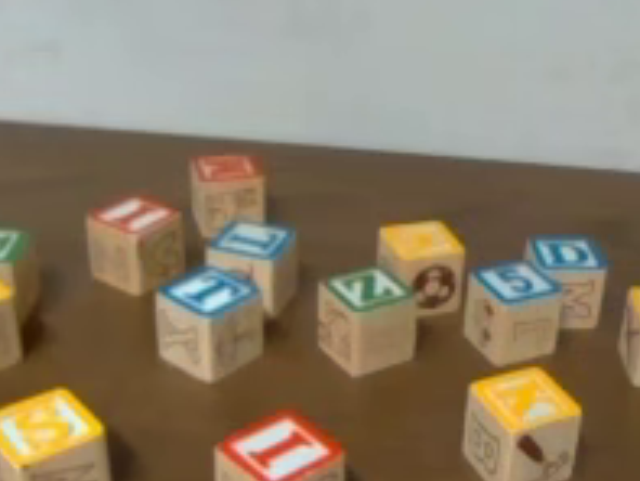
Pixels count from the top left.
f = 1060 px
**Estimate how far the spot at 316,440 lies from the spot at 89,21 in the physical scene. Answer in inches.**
Approximately 14.0 inches

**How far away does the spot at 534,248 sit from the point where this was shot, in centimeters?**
Approximately 45.9 centimeters

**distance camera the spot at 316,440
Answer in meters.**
Approximately 0.338 meters

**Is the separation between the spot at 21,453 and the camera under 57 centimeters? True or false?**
True

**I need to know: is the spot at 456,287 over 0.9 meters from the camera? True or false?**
False

